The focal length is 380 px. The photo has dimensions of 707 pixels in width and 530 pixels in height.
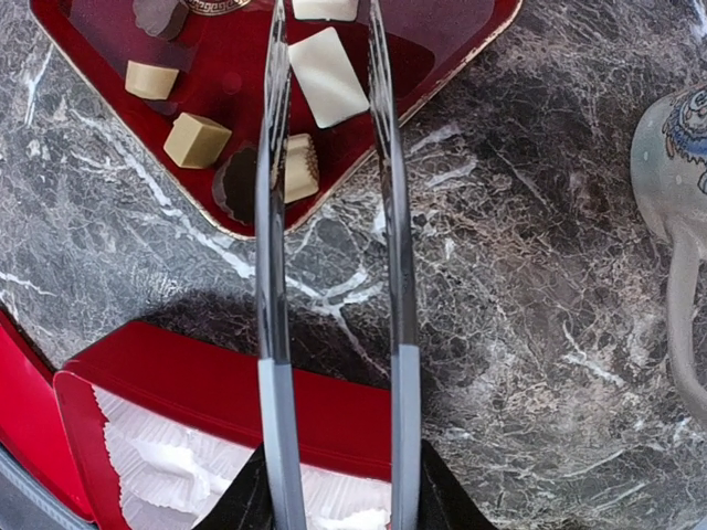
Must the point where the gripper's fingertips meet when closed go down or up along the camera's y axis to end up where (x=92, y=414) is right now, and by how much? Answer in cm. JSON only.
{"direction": "down", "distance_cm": 3.6}

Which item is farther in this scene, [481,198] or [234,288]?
[234,288]

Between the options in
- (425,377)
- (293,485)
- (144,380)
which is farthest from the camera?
(425,377)

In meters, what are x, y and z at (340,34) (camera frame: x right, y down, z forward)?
(-0.001, -0.098, 0.140)

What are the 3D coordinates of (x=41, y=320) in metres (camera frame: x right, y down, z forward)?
(-0.220, 0.040, 0.214)

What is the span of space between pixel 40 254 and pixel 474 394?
0.918 ft

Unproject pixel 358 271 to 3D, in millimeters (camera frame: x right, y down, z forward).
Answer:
(7, 2, 168)

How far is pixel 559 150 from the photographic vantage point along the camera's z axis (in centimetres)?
14.0

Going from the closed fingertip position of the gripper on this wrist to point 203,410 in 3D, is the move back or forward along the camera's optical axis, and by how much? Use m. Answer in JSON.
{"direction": "forward", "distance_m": 0.046}

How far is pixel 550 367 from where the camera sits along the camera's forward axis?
16.5 cm

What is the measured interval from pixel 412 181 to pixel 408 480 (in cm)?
11.9

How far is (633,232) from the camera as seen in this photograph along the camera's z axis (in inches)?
5.58

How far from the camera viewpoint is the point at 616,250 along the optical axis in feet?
0.477

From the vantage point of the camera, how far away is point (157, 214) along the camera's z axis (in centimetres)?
17.6

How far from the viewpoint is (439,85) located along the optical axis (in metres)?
0.122

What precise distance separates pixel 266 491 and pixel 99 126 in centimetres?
19.7

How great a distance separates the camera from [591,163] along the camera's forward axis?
138mm

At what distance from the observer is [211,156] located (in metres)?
0.155

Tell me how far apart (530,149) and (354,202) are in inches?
3.15

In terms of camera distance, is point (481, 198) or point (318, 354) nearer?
point (481, 198)

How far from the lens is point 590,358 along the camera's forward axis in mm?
160

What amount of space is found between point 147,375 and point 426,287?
13.2 cm

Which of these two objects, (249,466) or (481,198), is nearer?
(249,466)

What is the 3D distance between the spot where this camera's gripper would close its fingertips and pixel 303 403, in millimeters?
66

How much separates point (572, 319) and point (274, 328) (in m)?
0.151

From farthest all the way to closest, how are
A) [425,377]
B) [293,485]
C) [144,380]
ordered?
[425,377] → [144,380] → [293,485]

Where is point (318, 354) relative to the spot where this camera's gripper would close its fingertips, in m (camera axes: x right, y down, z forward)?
(-0.012, -0.008, 0.088)
